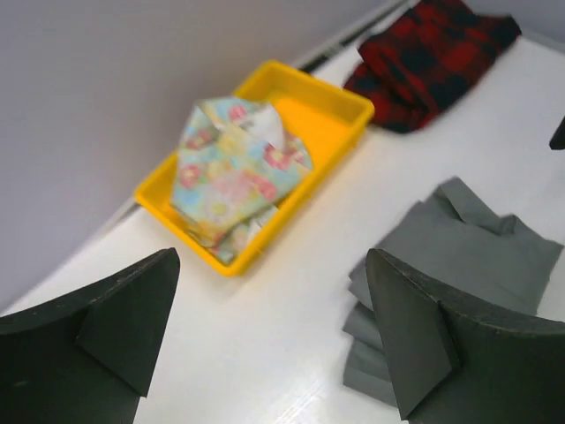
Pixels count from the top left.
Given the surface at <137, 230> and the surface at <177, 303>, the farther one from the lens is the surface at <137, 230>.
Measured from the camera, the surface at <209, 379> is 49 centimeters away.
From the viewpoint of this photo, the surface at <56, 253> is 64 centimeters away.
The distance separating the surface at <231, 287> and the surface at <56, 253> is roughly 36 centimeters.
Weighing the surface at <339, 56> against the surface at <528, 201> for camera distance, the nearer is the surface at <528, 201>.
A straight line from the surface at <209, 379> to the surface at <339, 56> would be 67 centimeters long.
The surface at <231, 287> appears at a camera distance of 54 centimeters.
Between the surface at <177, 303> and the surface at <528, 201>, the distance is 56 centimeters.
